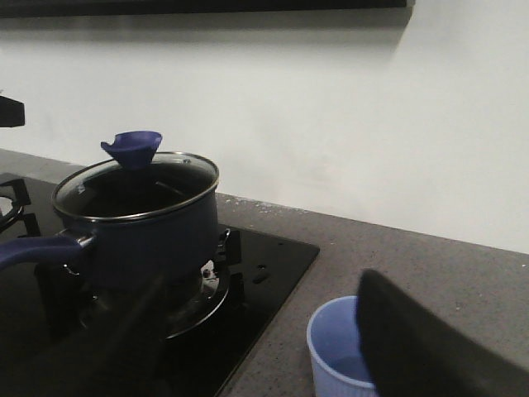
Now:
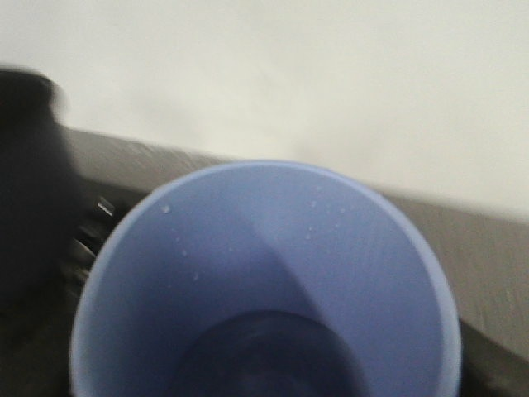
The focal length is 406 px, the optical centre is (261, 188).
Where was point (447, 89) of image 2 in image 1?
[441, 163]
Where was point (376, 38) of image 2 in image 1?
[392, 131]
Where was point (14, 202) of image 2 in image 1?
[198, 225]
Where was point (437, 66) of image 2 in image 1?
[433, 149]
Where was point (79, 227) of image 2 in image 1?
[217, 242]
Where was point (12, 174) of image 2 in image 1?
[199, 212]
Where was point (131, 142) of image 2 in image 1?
[225, 195]
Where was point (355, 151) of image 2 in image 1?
[382, 203]
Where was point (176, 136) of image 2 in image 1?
[257, 190]
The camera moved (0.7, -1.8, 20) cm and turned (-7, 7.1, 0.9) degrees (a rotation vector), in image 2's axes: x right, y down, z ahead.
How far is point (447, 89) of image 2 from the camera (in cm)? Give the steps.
Match in image 1: (441, 163)
Lens distortion: small
Corrected for the turn = (441, 163) rotated by (7, -7.1, -0.9) degrees = (385, 112)
Parallax in x = 385 - 447 = -62 px
Pixels from centre = 385 - 261 = 124 px
Depth = (focal length * move right - pixels from centre * move ahead) / parallax = (406 * 0.7 - 124 * 20) / (-62) = (284.2 - 2480) / (-62) = -2195.8 / (-62) = 35.4 cm
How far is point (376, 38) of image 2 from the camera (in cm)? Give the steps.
Match in image 1: (392, 131)
Lens distortion: small
Corrected for the turn = (392, 131) rotated by (7, -7.1, -0.9) degrees = (340, 80)
Parallax in y = 80 - 38 = 42 px
Pixels from centre = 80 - 188 = -108 px
Depth = (focal length * move down - pixels from centre * move ahead) / parallax = (406 * (-1.8) - (-108) * 20) / 42 = (-730.8 - (-2160)) / 42 = 1429.2 / 42 = 34.0 cm
